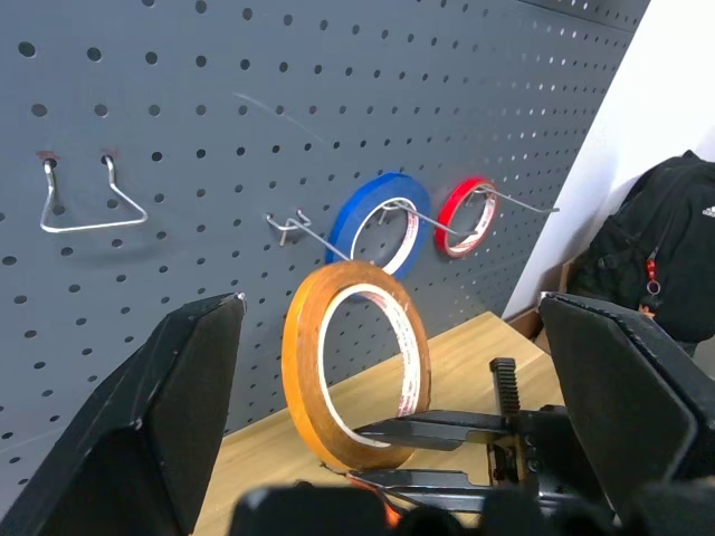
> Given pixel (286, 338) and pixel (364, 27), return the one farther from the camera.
Pixel (364, 27).
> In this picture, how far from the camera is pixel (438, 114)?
~13.6 in.
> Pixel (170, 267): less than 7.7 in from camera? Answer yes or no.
No.
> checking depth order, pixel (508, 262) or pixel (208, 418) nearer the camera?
Pixel (208, 418).
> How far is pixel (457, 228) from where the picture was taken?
~17.9 in.
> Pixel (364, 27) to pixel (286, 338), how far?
~7.6 in.
